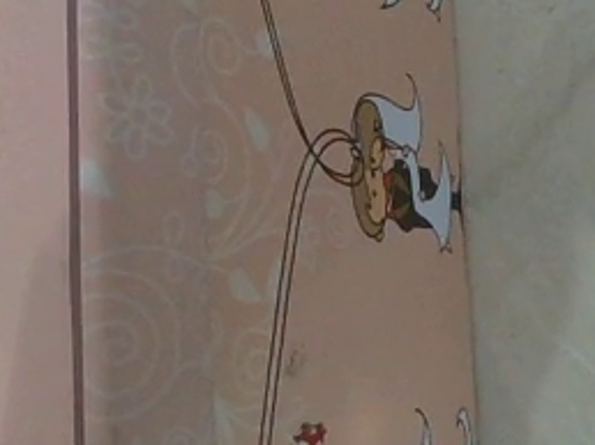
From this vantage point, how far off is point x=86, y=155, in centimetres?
The camera is 9.1 cm from point x=86, y=155.
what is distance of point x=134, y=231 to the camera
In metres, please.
About 0.092 m.
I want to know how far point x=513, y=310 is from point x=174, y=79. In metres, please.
0.078 m
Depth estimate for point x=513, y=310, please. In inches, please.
Roughly 6.0 in.
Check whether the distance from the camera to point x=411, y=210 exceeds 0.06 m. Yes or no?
Yes
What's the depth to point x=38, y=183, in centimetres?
That's 9.5 cm.
